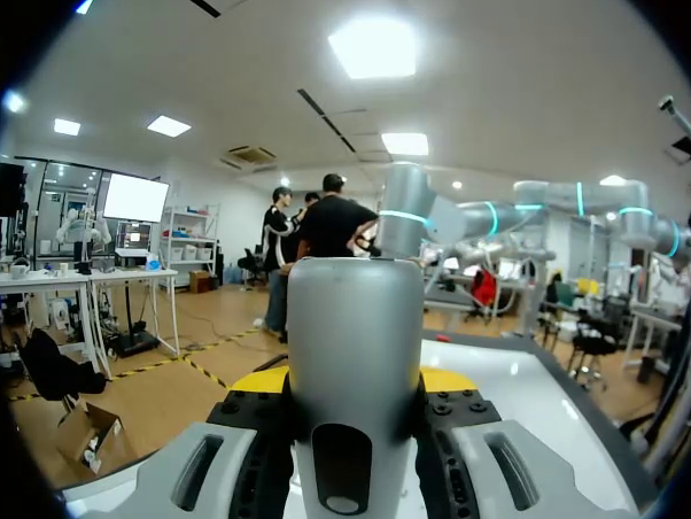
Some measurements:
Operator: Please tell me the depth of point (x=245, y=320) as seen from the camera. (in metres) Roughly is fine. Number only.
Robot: 2.9
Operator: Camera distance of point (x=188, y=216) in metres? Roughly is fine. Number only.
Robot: 4.1
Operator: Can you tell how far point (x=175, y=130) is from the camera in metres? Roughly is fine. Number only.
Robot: 2.6
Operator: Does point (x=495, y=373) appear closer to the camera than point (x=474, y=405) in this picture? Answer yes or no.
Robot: No.
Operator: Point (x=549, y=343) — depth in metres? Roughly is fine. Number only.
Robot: 2.0
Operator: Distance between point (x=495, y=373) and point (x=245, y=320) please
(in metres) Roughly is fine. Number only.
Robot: 3.0
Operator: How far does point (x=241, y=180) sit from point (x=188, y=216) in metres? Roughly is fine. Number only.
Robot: 1.5
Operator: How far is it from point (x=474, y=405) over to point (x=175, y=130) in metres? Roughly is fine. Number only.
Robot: 4.1
